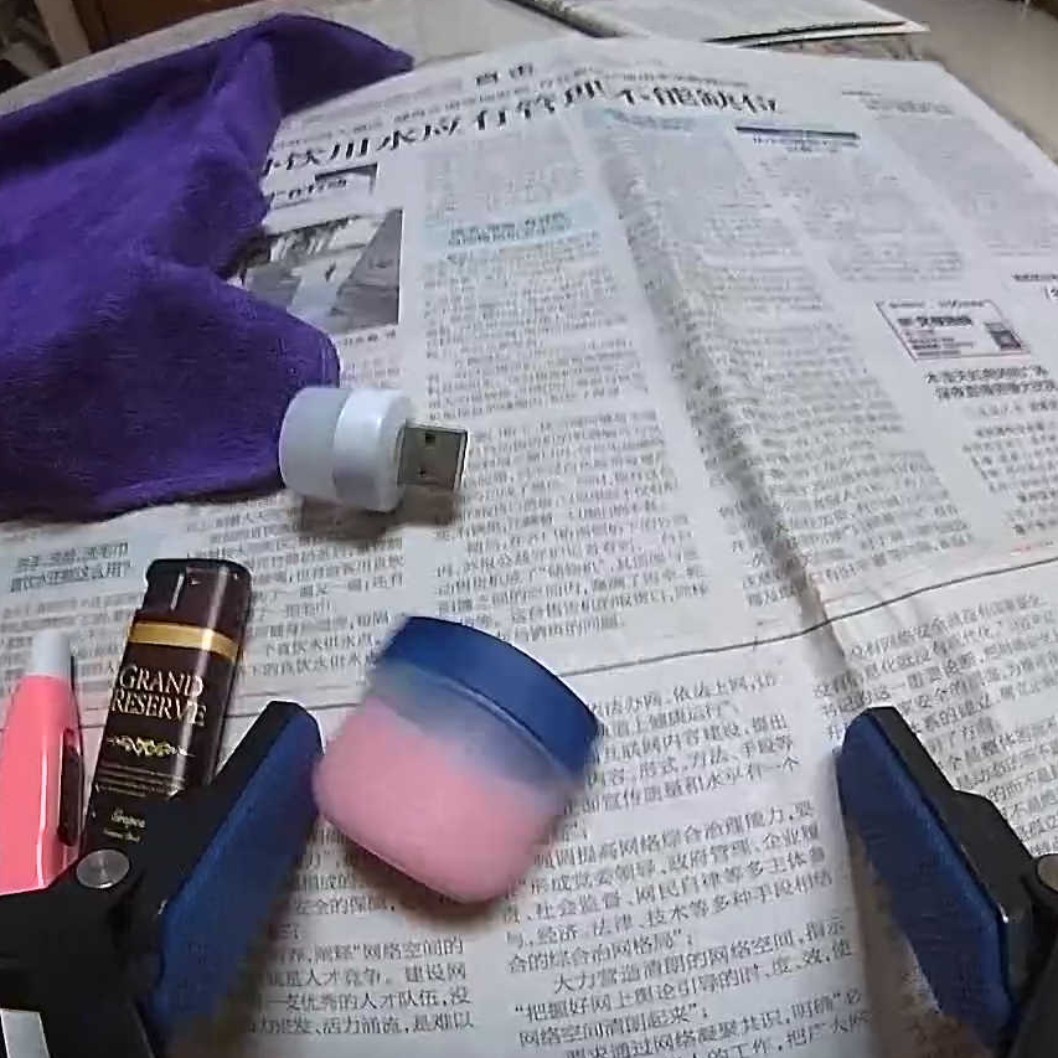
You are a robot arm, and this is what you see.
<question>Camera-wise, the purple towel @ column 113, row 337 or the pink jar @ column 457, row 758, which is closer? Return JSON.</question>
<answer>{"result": "pink jar"}</answer>
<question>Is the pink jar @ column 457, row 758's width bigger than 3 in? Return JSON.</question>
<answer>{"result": false}</answer>
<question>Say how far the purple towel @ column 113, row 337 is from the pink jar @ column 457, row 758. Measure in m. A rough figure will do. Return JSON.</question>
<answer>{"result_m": 0.12}</answer>
